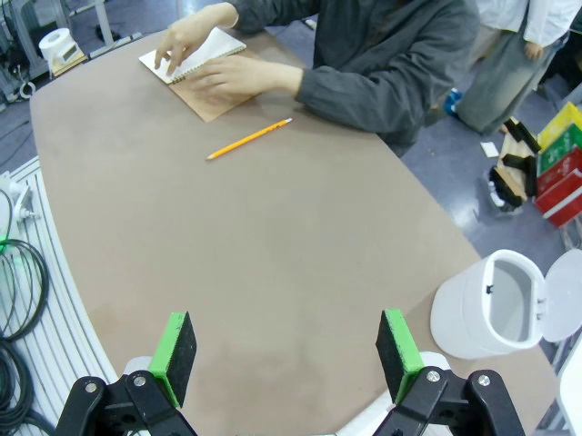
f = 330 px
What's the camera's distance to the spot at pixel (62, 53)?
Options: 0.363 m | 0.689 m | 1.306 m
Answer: 1.306 m
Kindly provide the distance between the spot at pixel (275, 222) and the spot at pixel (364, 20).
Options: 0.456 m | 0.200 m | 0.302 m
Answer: 0.456 m
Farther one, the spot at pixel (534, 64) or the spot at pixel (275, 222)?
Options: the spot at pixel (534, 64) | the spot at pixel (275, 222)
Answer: the spot at pixel (534, 64)
